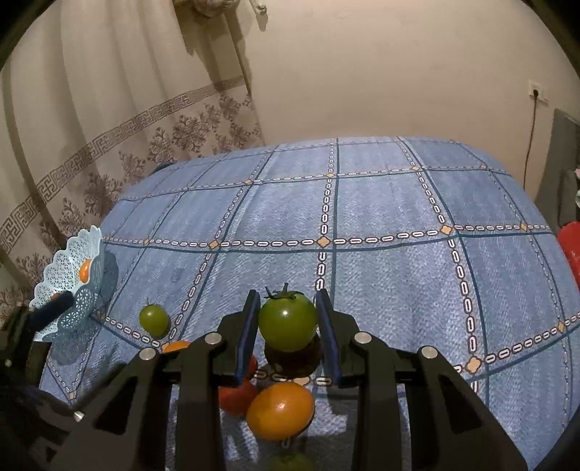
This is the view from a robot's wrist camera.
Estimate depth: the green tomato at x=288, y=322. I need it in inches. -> 4.3
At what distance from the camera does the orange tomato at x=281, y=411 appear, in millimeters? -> 96
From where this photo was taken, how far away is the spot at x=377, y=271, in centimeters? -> 18.0
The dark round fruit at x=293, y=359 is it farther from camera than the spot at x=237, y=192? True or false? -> false
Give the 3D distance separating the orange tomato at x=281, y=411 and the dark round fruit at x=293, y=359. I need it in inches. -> 1.6
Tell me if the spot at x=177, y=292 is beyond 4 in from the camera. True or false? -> true
